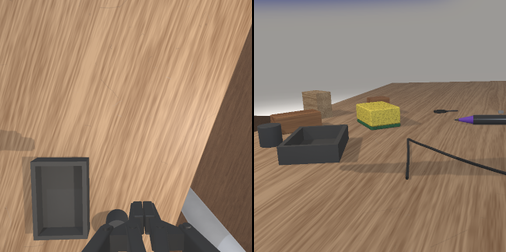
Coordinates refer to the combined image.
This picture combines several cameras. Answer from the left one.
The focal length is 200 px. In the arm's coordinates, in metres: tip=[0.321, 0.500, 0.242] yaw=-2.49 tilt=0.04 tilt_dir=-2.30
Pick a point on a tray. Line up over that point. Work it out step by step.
Tray: at (60, 198)
Going straight down, the gripper lands at: (130, 154)
Error right in the picture: about -0.109 m
Error up in the picture: about -0.065 m
Picture right, in the arm's axes = (cos(yaw), sin(yaw)) = (cos(-2.49), sin(-2.49)) = (-0.795, -0.606)
Picture up, in the arm's axes = (-sin(yaw), cos(yaw)) = (0.606, -0.795)
Move = error right * picture right + error up * picture up = -0.109 * (-0.795, -0.606) + (-0.065) * (0.606, -0.795) = (0.047, 0.118) m
Target = tip + move = (0.321, 0.500) + (0.047, 0.118) = (0.368, 0.618) m
Length of the move = sqrt(0.047^2 + 0.118^2) = 0.127 m
Already lined up (within 0.02 m)? 0.127 >= 0.02, so no
